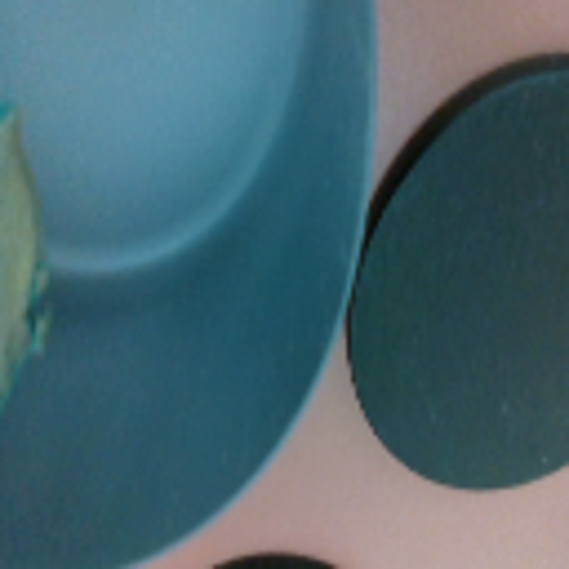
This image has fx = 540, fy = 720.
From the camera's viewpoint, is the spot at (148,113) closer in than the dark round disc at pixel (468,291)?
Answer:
yep
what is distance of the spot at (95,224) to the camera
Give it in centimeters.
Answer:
12.3 cm
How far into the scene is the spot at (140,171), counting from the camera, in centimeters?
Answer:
12.0 cm
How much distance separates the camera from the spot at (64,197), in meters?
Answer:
0.121 m
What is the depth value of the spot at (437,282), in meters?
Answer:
0.145 m
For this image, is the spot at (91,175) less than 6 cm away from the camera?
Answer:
nope
